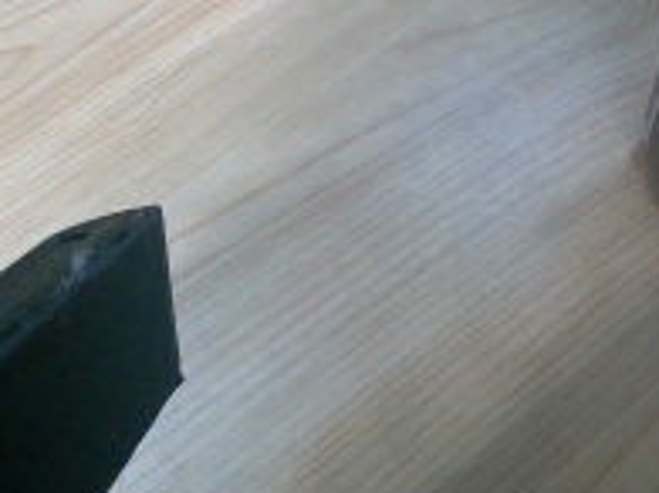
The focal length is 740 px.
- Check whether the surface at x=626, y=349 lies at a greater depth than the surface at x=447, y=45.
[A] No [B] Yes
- [A]
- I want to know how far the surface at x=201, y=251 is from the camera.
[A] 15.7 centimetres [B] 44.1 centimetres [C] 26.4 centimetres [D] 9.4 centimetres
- [A]
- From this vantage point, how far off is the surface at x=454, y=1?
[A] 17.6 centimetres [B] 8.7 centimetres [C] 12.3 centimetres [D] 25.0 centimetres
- [A]
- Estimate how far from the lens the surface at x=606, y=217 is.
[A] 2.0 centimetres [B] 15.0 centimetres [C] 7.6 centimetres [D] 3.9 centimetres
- [B]
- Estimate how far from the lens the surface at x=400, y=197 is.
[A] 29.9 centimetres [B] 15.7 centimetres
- [B]
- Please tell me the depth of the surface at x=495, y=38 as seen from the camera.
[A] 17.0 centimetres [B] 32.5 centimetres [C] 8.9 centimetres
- [A]
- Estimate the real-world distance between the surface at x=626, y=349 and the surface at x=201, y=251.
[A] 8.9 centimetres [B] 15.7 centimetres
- [A]
